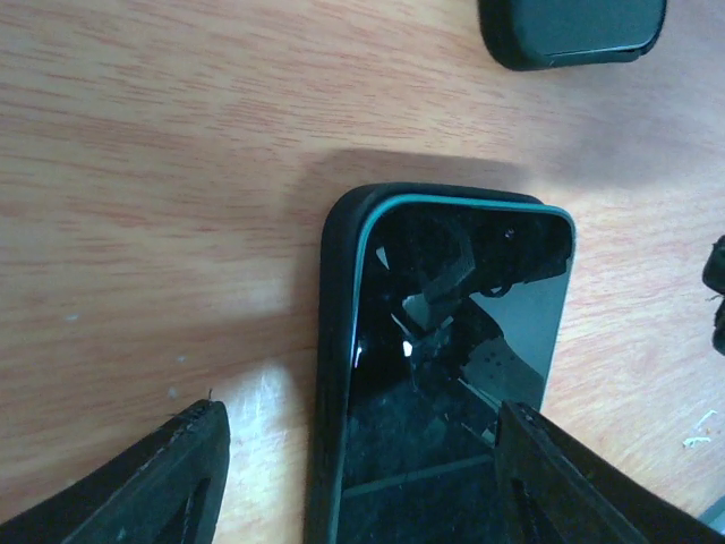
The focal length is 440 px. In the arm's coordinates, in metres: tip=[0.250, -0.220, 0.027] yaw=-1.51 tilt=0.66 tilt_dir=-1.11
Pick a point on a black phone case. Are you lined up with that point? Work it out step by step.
Black phone case: at (348, 214)
Spot straight below the gripper: (347, 414)
Offset right in the picture ≈ 0.003 m
Offset up in the picture ≈ 0.044 m
Picture right, in the arm's axes = (cos(yaw), sin(yaw)) = (cos(-1.51), sin(-1.51)) = (0.061, -0.998)
Picture up, in the arm's axes = (-sin(yaw), cos(yaw)) = (0.998, 0.061)
Move = offset right × picture right + offset up × picture up = 0.003 × (0.061, -0.998) + 0.044 × (0.998, 0.061) = (0.044, 0.000) m
Goal = tip + move = (0.250, -0.220) + (0.044, 0.000) = (0.294, -0.220) m
Length of the move = √(0.044² + 0.000²) = 0.044 m
Lined up (within 0.02 m)? 0.044 ≥ 0.02, so no
